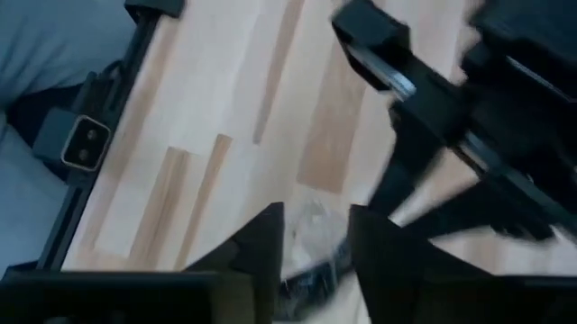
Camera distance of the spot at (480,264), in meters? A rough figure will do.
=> I'd say 0.29 meters.
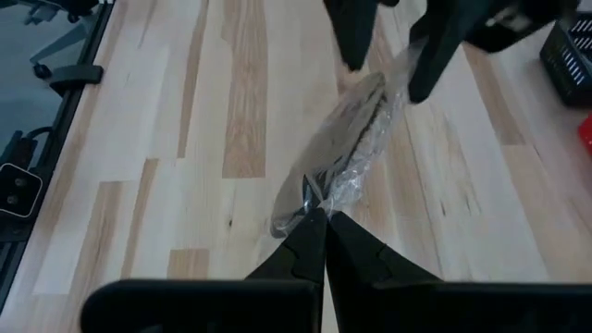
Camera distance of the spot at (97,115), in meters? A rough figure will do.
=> I'd say 0.36 meters.
